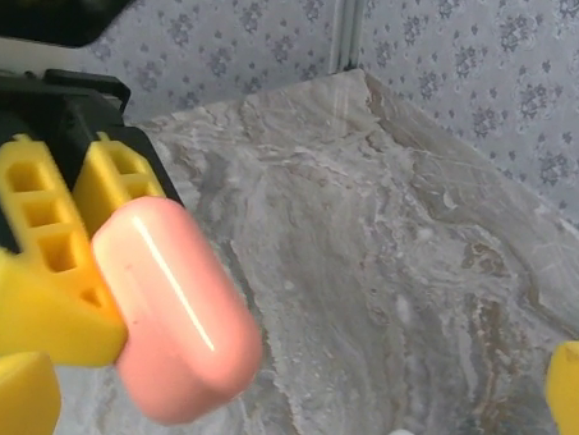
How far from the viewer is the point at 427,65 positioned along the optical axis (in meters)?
0.739

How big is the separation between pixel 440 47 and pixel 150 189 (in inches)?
25.36

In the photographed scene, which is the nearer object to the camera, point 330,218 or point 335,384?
point 335,384

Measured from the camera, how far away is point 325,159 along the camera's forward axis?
0.662 meters

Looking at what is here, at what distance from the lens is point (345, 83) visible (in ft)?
2.675

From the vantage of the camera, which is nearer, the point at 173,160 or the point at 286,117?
the point at 173,160

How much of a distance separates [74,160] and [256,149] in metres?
0.515

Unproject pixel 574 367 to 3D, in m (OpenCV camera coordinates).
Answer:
(0.049, 0.026, 0.087)

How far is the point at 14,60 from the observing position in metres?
0.160

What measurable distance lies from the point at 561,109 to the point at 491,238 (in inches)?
6.93

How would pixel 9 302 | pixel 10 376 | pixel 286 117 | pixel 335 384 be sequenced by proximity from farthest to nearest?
pixel 286 117
pixel 335 384
pixel 9 302
pixel 10 376

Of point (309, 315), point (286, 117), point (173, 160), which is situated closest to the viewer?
point (309, 315)

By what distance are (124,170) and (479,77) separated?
0.610 metres

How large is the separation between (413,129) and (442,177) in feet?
0.364

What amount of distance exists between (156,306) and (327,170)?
1.730ft

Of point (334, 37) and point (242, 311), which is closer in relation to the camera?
point (242, 311)

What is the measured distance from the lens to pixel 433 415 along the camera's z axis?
1.362 ft

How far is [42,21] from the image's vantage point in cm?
13.6

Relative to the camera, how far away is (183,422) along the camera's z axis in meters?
0.139

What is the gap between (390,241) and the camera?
55.7 centimetres

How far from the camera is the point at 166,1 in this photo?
0.690m

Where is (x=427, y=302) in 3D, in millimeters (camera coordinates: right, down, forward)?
(136, 83, 497)

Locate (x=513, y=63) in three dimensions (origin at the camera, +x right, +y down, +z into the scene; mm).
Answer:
(281, -193, 607)
